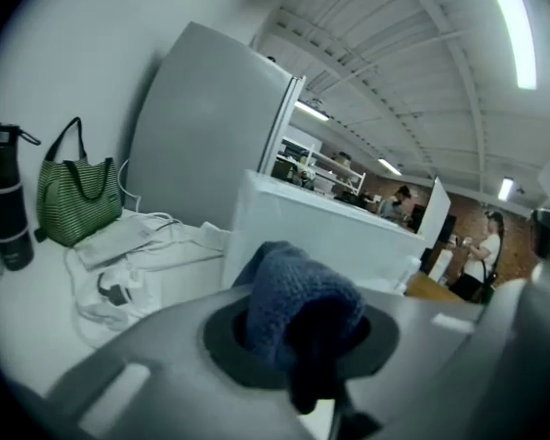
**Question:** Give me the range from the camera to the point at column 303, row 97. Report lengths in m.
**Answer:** around 2.60 m

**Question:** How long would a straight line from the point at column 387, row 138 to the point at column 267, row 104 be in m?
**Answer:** around 3.87 m

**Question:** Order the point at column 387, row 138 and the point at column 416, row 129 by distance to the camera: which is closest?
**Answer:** the point at column 416, row 129

